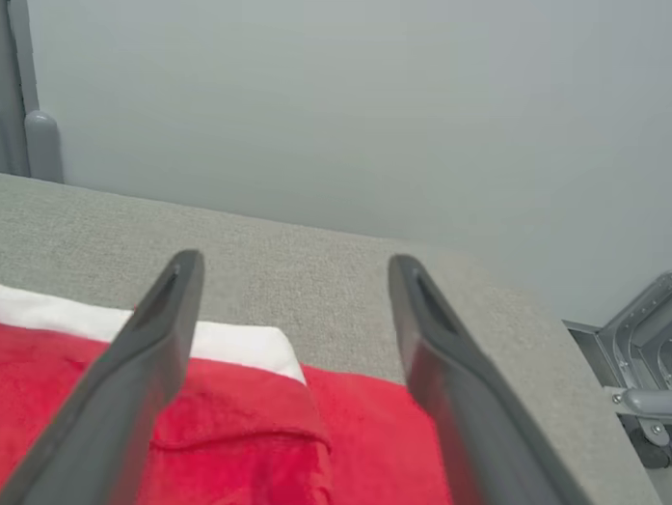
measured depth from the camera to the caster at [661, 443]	745 mm
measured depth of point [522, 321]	394 mm
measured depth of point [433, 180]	676 mm
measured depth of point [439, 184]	684 mm
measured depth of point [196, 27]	513 mm
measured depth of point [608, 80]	585 mm
